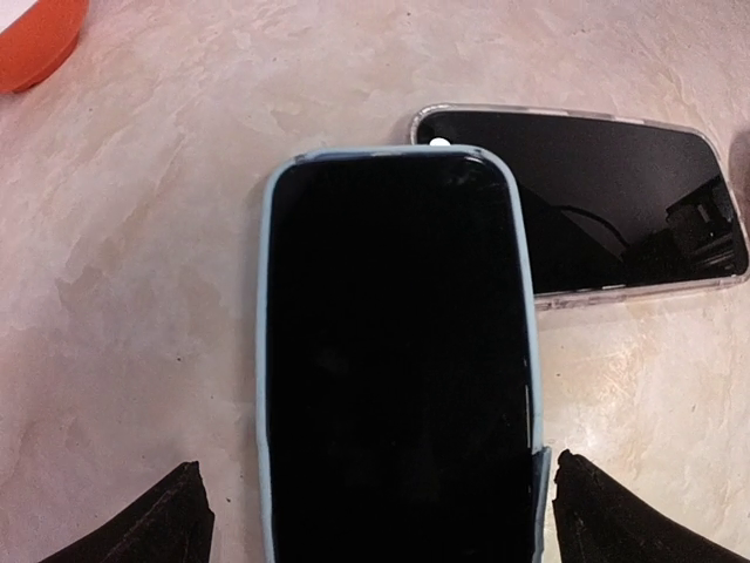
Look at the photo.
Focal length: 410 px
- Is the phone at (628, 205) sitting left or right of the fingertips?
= right
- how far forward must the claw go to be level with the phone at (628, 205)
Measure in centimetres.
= 6.8
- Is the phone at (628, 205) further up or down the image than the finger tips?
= up
